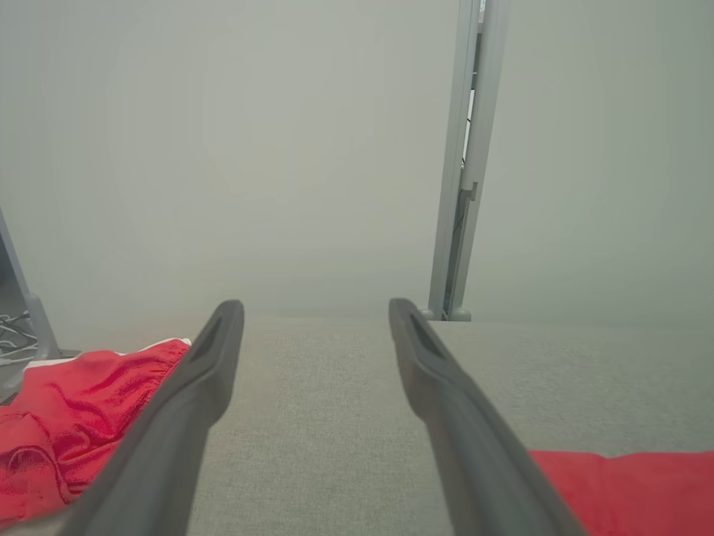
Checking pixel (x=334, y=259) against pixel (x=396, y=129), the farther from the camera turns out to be pixel (x=334, y=259).
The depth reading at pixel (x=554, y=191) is 695 mm.
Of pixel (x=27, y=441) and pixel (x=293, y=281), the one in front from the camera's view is pixel (x=27, y=441).
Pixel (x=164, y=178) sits 702 mm from the camera.
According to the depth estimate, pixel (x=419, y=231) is 731 mm from the camera.
